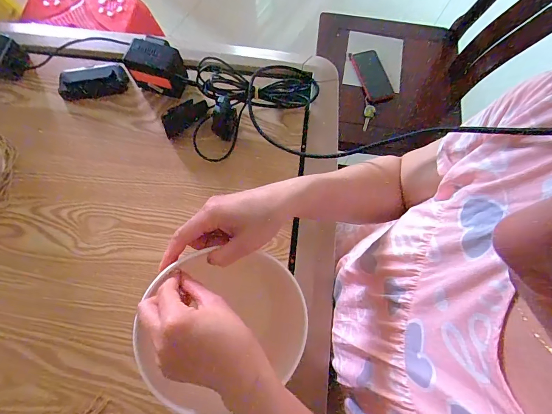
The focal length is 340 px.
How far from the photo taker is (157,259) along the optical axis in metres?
0.489

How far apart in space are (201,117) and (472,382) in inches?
18.53

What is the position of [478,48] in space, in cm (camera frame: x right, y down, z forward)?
(50.2, -39.4, 83.9)

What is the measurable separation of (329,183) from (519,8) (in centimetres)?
75.5

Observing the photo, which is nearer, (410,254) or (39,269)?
(410,254)

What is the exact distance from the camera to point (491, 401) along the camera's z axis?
0.780 ft

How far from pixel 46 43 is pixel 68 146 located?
0.776ft

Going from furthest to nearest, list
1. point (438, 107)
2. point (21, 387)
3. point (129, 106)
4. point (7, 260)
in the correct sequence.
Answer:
point (438, 107)
point (129, 106)
point (7, 260)
point (21, 387)

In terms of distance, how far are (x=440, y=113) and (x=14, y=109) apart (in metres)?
0.971

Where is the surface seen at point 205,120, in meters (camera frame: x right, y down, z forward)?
(-0.111, -0.136, 0.534)

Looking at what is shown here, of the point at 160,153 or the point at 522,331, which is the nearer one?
the point at 522,331

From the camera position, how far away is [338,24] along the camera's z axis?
3.319 feet

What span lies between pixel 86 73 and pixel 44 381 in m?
0.463

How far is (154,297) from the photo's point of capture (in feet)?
1.017

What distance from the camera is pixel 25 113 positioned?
0.562 meters

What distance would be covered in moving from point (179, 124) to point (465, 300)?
0.447 metres

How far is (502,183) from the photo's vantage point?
271mm

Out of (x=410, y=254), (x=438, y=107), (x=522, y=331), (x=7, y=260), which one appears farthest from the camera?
(x=438, y=107)

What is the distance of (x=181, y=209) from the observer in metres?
0.513

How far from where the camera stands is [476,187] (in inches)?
11.42

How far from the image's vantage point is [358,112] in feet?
3.050

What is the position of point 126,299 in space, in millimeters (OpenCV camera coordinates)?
(-208, 128, 471)

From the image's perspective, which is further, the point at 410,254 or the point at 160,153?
the point at 160,153
